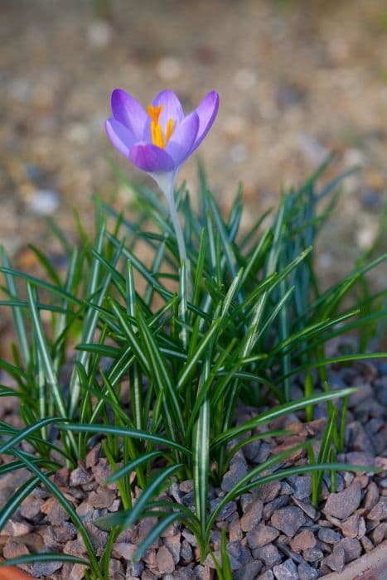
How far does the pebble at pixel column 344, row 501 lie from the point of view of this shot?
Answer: roughly 472 millimetres
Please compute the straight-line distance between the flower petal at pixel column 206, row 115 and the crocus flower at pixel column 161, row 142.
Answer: roughly 21 millimetres
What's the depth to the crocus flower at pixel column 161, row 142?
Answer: roughly 446 millimetres
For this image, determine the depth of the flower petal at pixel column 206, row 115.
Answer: roughly 445 millimetres
